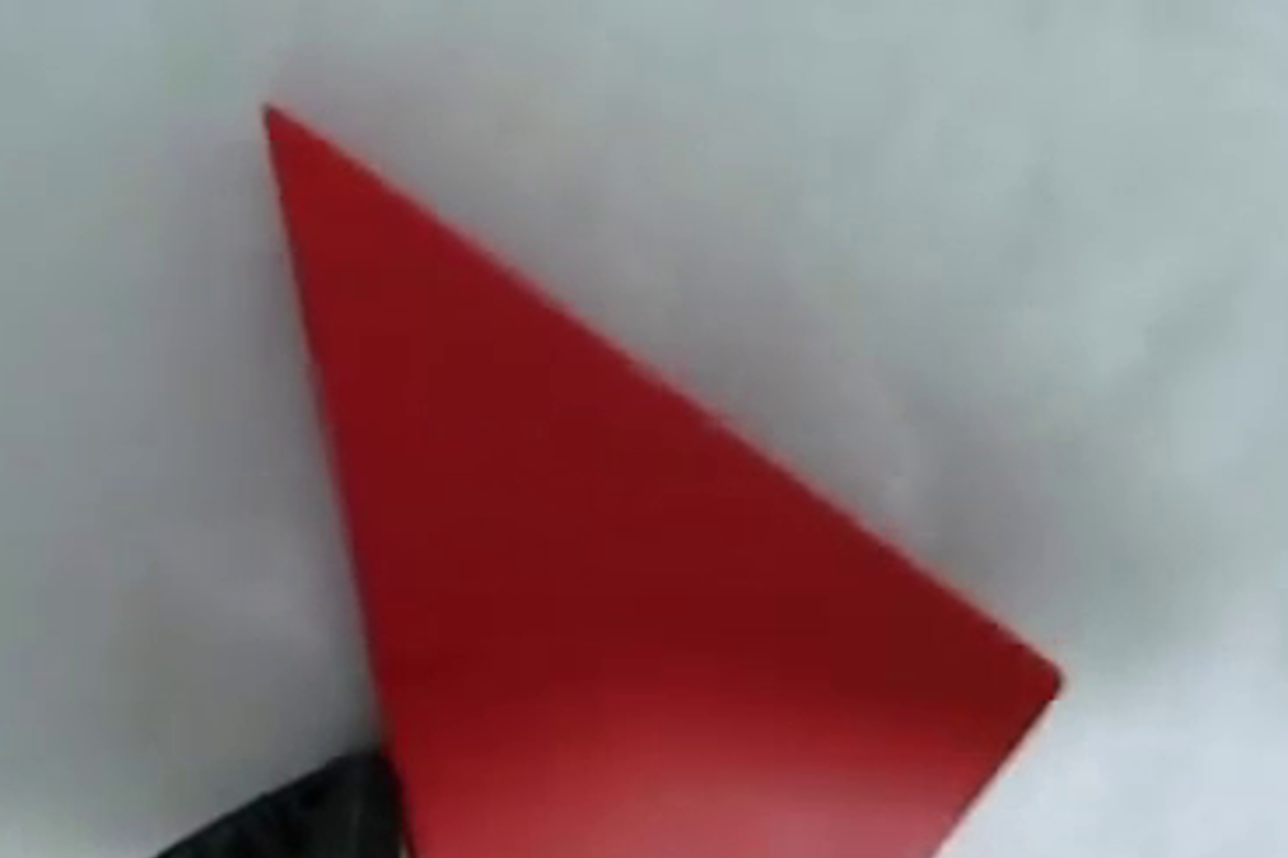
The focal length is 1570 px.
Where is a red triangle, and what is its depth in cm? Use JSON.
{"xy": [614, 744], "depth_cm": 11.4}
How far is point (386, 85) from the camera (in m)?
0.103
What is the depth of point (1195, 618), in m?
0.122
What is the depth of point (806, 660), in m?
0.113
